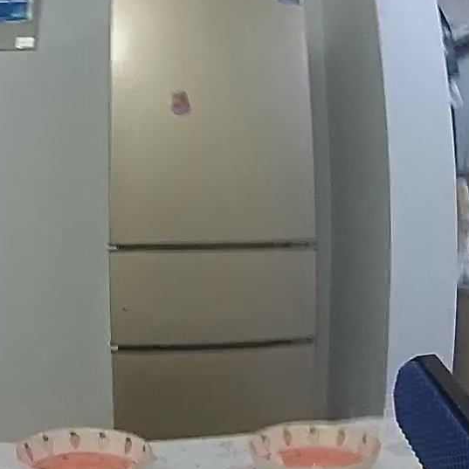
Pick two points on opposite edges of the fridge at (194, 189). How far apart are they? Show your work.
Real span ≈ 51.6 cm
Edge pixels: (109, 192), (313, 185)
Span in pixels = √((313 - 109)² + (192 - 185)²) = 204 px
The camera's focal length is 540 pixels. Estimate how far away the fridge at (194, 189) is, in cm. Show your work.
Depth = focal length · real span / span in pixels = 540 · 51.6 / 204 = 136.6 cm
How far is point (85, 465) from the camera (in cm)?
46.5
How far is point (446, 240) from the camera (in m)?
1.443
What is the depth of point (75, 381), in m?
1.750
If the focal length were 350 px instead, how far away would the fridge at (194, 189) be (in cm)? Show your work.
Depth = focal length · real span / span in pixels = 350 · 51.6 / 204 = 88.5 cm
